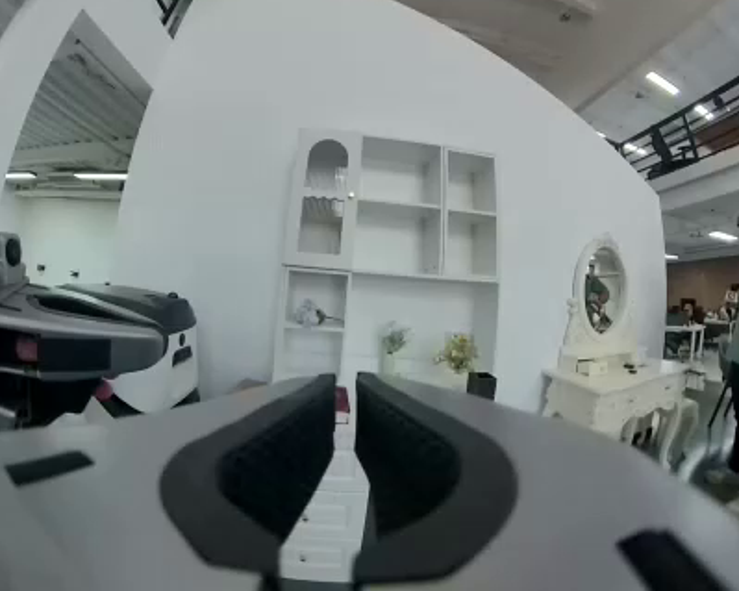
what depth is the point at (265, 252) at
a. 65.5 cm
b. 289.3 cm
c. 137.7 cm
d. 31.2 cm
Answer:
c
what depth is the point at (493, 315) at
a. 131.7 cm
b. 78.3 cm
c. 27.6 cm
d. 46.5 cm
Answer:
a
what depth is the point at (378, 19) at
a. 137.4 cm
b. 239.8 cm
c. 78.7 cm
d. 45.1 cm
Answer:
a
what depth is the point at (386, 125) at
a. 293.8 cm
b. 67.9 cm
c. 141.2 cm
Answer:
c
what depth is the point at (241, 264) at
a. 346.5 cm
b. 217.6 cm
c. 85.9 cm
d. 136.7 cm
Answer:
d
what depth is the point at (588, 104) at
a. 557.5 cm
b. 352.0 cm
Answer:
b
